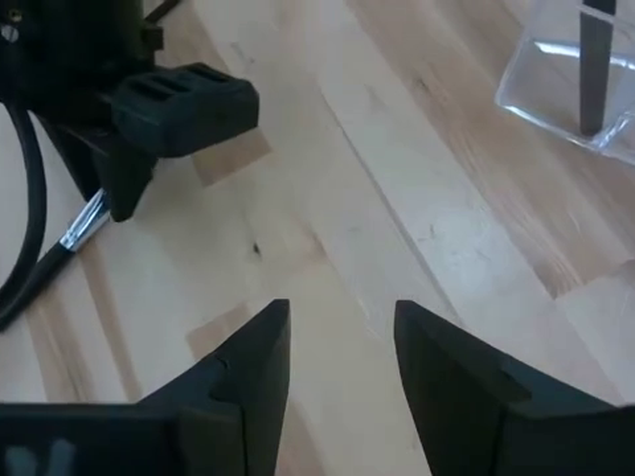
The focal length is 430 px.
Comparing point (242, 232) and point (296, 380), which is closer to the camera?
point (296, 380)

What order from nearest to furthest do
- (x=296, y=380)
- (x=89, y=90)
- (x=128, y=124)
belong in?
(x=128, y=124)
(x=89, y=90)
(x=296, y=380)

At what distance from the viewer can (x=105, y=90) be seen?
19.3 centimetres

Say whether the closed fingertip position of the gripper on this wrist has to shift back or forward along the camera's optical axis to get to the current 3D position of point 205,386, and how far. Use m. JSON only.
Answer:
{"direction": "back", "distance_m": 0.047}

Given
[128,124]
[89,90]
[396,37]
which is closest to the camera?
[128,124]

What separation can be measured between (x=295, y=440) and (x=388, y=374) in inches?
2.22

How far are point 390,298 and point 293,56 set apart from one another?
6.43 inches

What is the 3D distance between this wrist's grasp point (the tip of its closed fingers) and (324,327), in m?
0.119

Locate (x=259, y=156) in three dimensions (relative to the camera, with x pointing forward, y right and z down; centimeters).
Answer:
(25.7, -3.5, -4.9)

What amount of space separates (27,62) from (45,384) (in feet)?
0.564

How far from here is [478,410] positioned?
0.217 feet

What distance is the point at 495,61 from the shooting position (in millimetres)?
252

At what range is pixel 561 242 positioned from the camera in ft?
0.723

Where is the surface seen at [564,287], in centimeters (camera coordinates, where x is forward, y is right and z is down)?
(21.4, 12.1, 2.4)

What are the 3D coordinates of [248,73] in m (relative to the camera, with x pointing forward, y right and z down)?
(0.274, -0.045, -0.105)

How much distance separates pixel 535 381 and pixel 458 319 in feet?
0.517

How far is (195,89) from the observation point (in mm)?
180

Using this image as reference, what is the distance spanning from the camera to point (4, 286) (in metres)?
0.252

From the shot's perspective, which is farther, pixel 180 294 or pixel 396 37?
pixel 396 37

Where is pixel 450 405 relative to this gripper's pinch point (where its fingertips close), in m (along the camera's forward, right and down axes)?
(-0.034, 0.016, 0.010)

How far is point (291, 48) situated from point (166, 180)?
116 mm

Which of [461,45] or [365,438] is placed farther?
[461,45]

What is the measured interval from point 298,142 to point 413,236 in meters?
0.087

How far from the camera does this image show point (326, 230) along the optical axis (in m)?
0.239

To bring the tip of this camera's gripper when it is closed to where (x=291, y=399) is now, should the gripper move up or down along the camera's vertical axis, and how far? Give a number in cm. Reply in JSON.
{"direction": "down", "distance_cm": 6.3}

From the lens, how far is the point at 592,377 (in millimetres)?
202

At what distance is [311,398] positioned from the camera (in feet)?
0.709
